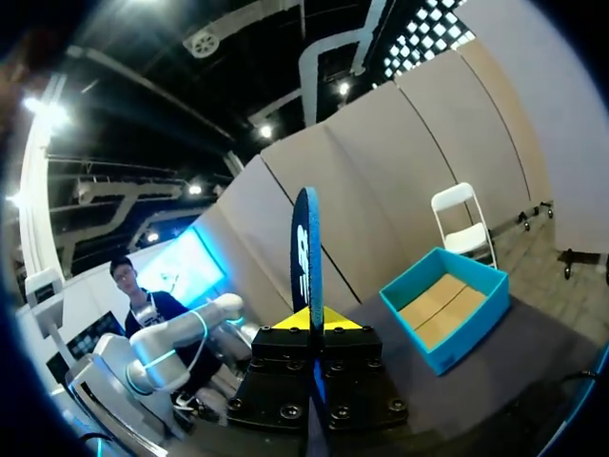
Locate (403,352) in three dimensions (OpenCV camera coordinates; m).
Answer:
(0.282, 0.389, 0.531)

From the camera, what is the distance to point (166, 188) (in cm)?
406.2

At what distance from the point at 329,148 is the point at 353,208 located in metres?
0.586

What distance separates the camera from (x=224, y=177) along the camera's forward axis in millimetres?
5130

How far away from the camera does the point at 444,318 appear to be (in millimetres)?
531

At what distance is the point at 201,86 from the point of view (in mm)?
2701

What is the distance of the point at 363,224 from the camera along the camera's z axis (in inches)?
69.96

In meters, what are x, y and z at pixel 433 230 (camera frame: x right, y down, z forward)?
(1.158, -0.033, 1.775)

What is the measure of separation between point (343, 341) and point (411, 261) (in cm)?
215.6

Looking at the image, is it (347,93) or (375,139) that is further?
(347,93)

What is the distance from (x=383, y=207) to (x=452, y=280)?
1.284 m

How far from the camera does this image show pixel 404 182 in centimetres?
170.6

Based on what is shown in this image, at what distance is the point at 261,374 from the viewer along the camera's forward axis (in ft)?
0.208

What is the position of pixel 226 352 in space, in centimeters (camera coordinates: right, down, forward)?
(-122.4, 159.7, 215.7)

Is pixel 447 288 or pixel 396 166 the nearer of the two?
pixel 447 288

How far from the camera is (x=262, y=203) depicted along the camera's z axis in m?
1.702

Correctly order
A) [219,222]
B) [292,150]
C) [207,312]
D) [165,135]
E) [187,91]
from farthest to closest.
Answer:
[165,135], [187,91], [219,222], [292,150], [207,312]

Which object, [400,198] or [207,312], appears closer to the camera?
[207,312]

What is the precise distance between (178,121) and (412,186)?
4612 mm

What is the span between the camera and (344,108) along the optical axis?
5.247 ft

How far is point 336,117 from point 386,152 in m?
0.578

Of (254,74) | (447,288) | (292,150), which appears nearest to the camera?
(447,288)

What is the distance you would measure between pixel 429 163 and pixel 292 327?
1.934m
